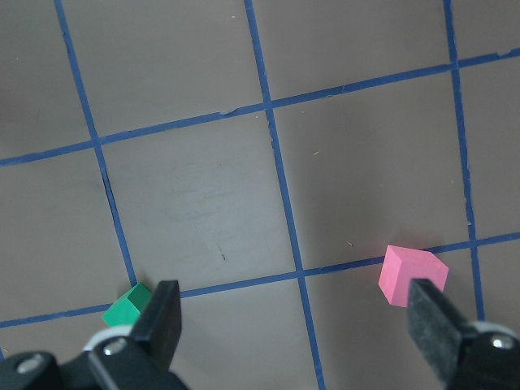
How far should the hand move laterally to line up with the pink cube?
A) 14.9cm left
B) 14.9cm right
B
Would moving the gripper 10cm in its pointing direction leave it still before the pink cube?
A) No
B) Yes
B
